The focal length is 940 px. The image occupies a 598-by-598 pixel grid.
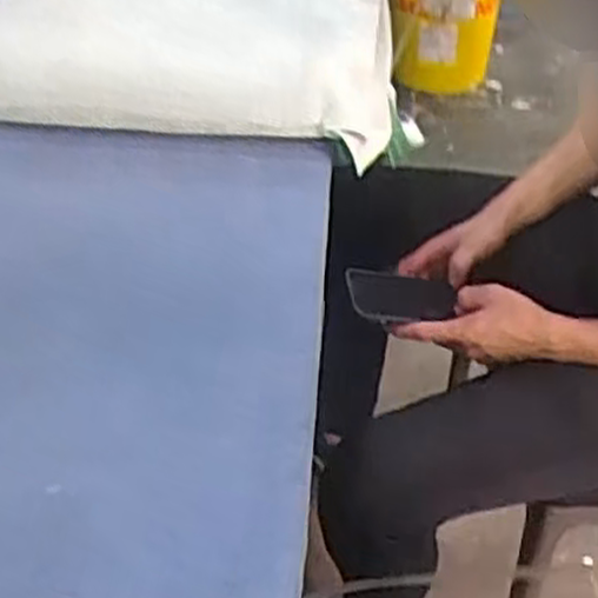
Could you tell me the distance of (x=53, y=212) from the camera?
2.684 ft

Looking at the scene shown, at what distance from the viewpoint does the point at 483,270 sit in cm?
116.6

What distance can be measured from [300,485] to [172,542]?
0.286 feet

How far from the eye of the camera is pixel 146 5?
1052 millimetres

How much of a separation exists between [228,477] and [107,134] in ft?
1.419

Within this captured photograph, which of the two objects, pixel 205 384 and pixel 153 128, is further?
pixel 153 128

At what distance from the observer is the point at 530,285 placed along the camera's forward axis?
116.3 cm

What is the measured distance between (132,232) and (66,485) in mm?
261

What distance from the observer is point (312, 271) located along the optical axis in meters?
0.788

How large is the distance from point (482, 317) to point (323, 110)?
0.950 feet

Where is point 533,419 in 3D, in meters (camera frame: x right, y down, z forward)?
(0.238, 0.122, 0.944)

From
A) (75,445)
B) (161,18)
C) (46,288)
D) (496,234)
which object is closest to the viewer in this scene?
(75,445)

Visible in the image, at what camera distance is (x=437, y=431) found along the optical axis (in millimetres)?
956

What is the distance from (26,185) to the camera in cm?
85.1

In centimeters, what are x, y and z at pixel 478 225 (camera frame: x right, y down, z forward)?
(21.7, -8.9, 114.6)

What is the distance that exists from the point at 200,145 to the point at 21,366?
32.2cm

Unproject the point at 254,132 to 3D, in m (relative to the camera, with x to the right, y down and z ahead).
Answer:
(-0.042, -0.157, 0.906)

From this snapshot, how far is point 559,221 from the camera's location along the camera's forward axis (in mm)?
1162

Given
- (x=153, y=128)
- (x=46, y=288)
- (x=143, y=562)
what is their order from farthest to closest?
1. (x=153, y=128)
2. (x=46, y=288)
3. (x=143, y=562)

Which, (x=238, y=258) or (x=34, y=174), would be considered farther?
(x=34, y=174)

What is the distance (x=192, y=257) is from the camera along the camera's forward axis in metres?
0.775

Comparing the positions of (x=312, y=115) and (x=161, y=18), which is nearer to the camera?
(x=312, y=115)

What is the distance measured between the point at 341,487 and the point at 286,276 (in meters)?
0.292
